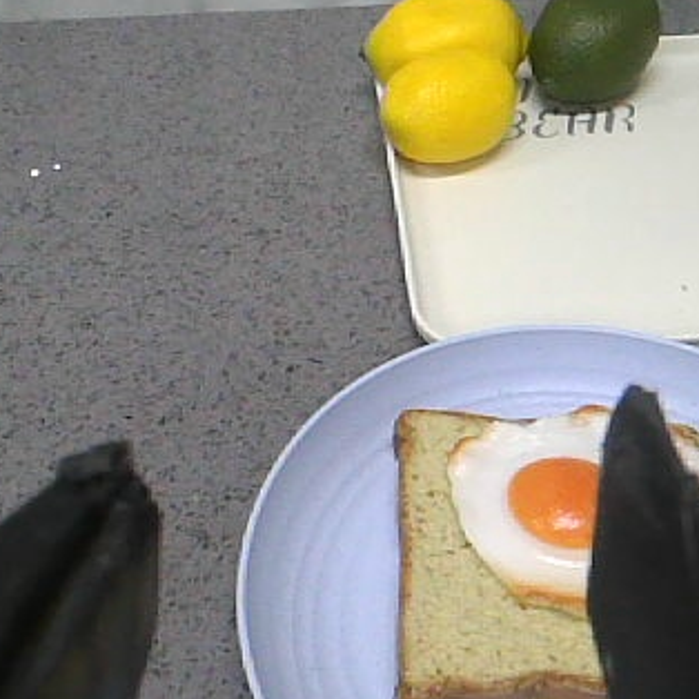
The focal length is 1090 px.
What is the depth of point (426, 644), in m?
0.33
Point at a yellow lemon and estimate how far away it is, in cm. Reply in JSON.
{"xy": [450, 101], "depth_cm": 54.1}
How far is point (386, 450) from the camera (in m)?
0.40
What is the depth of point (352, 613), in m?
0.36
